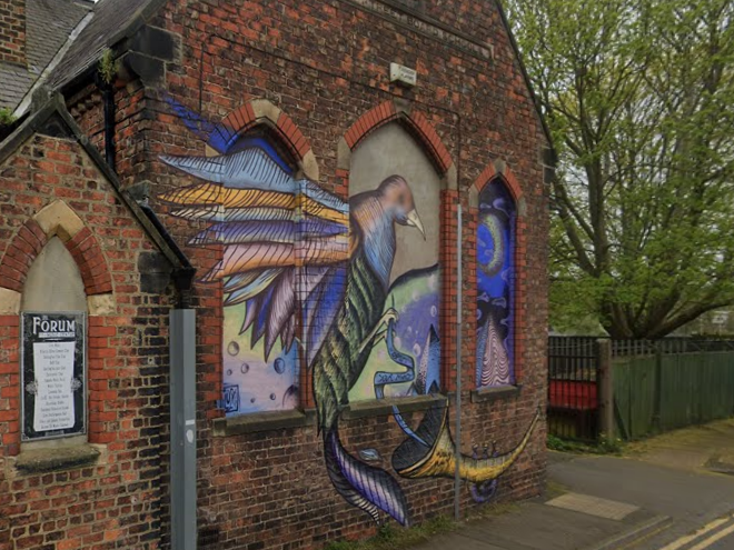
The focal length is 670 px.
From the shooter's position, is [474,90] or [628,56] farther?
[628,56]

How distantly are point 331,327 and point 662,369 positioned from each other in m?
10.2

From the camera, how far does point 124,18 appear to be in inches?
275

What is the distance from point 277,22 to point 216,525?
4.78m

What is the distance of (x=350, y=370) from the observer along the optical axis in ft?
23.8

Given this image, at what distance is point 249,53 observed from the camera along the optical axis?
630 centimetres

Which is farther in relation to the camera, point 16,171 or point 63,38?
point 63,38

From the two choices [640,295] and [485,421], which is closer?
[485,421]

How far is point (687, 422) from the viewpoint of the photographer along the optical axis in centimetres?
1562

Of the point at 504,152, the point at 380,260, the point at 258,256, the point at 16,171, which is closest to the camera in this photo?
the point at 16,171

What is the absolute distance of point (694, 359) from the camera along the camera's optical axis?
51.8 ft

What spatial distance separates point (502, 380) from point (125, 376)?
575 cm

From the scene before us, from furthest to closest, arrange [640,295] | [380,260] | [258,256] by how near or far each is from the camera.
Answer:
[640,295] > [380,260] > [258,256]

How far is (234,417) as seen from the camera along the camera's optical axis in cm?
615

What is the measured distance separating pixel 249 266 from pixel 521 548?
416 centimetres

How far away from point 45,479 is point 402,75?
5555mm

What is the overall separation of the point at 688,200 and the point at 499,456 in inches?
301

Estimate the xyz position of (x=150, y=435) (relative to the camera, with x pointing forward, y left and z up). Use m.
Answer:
(5.09, 1.68, -1.24)

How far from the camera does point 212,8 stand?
6042 millimetres

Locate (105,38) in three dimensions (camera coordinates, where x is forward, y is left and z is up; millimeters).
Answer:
(6778, 2714, 2454)

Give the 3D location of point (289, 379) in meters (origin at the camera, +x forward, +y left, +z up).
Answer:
(6.71, 0.78, -1.06)

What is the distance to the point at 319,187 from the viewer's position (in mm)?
6847

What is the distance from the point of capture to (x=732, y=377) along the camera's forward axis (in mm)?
17524
